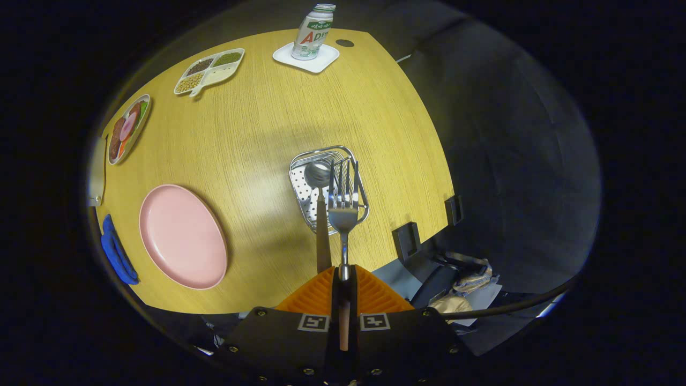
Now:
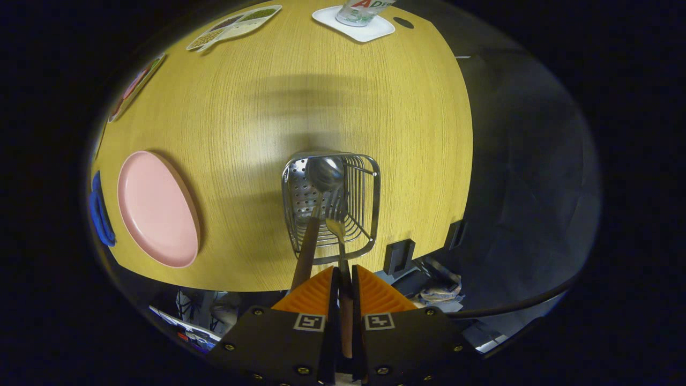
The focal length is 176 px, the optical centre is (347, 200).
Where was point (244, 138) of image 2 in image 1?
[252, 164]
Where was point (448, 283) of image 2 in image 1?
[477, 268]
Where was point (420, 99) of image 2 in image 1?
[375, 108]
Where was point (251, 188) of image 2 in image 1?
[267, 203]
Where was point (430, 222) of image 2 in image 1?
[424, 202]
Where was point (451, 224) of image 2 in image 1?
[445, 201]
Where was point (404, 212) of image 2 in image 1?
[398, 198]
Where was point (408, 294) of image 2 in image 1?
[442, 291]
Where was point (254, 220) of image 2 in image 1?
[274, 229]
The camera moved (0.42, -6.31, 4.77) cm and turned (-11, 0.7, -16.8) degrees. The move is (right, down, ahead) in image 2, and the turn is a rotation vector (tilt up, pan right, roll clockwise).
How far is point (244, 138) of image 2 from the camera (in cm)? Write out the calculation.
Match in image 1: (252, 164)
Lens distortion: too large to triangulate
Estimated depth: about 17.7 cm
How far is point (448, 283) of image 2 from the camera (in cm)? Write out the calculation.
Match in image 1: (477, 268)
Lens distortion: too large to triangulate
Estimated depth: about 72.9 cm
